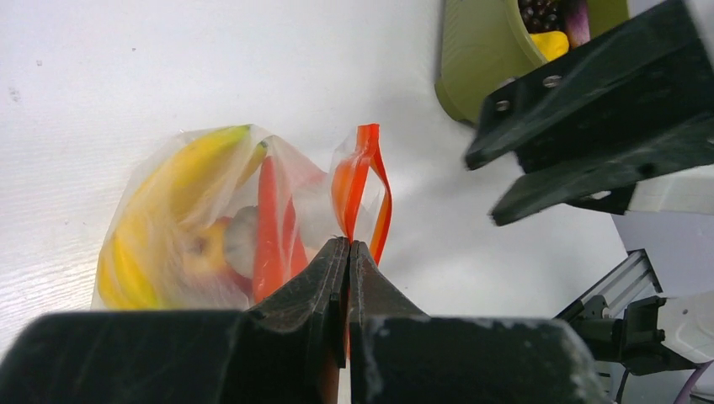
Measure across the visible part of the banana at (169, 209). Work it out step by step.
Actual span ≈ 6.4 cm
Opposite edges: (137, 189), (199, 229)
Span in pixels = √((199 − 137)² + (229 − 189)²) = 74 px
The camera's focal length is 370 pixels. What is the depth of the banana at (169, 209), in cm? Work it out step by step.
Distance = focal length × actual span / span in pixels = 370 × 6.4 / 74 = 32.0 cm
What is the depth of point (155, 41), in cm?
37.2
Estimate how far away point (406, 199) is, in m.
0.480
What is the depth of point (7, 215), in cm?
28.2
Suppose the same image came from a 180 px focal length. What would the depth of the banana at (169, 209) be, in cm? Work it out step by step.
Distance = focal length × actual span / span in pixels = 180 × 6.4 / 74 = 15.6 cm
